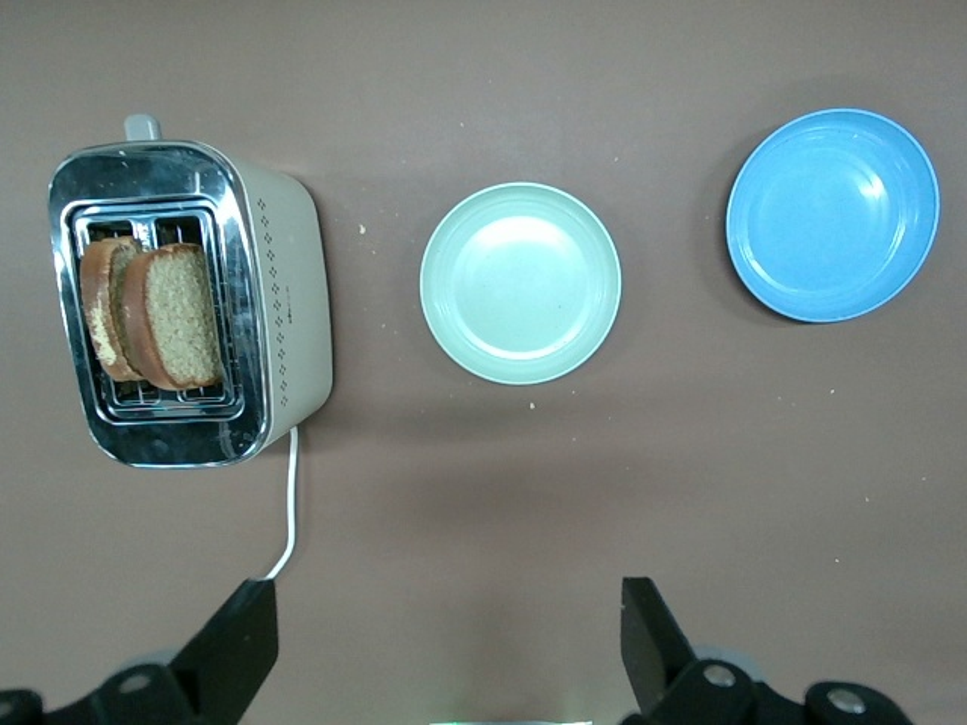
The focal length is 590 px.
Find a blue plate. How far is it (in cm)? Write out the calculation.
Pixel: (833, 213)
Endpoints: (833, 109), (833, 322)
Size in pixels = 322 - 109 = 213 px
Actual size ≈ 19.9 cm
Depth = focal length × actual size / size in pixels = 590 × 19.9 / 213 = 55.1 cm
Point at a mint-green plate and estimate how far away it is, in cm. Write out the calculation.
Pixel: (519, 283)
Endpoints: (419, 283), (621, 283)
Size in pixels = 621 - 419 = 202 px
Actual size ≈ 20.0 cm
Depth = focal length × actual size / size in pixels = 590 × 20.0 / 202 = 58.4 cm
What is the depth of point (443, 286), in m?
0.593
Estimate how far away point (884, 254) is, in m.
0.563
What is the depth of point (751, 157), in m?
0.546
